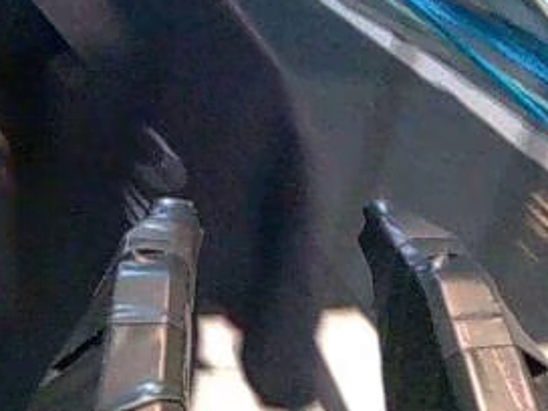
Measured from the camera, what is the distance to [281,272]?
48.5 cm

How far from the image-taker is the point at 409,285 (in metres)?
0.09

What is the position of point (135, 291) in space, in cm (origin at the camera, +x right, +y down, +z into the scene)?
(-1.4, 0.9, 8.3)

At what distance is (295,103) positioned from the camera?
17.70 inches

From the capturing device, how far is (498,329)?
0.08 m

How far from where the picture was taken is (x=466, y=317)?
0.269 feet

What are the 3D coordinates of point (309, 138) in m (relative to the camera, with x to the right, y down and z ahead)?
(0.019, -0.038, 0.458)

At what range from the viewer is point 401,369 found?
0.09 metres

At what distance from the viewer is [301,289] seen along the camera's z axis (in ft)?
1.60

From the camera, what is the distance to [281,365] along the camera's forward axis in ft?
1.66

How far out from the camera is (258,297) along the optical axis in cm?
49.7
